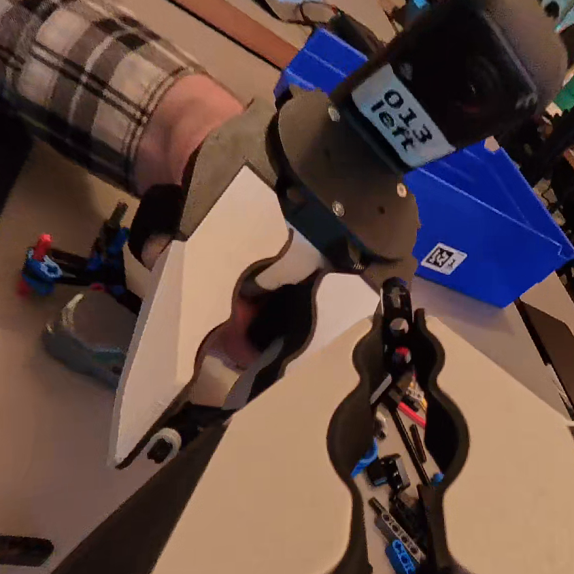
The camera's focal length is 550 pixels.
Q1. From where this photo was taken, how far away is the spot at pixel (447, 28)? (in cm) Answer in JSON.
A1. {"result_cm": 17.6}

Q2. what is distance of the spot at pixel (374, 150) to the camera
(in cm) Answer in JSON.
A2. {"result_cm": 23.6}

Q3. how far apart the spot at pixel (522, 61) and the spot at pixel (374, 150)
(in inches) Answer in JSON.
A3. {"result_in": 3.1}

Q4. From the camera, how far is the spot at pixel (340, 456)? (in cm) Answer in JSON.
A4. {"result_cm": 8.8}

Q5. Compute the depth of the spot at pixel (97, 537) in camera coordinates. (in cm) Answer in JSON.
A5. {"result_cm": 7.7}

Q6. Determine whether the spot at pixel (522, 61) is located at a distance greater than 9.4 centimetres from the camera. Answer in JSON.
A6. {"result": true}

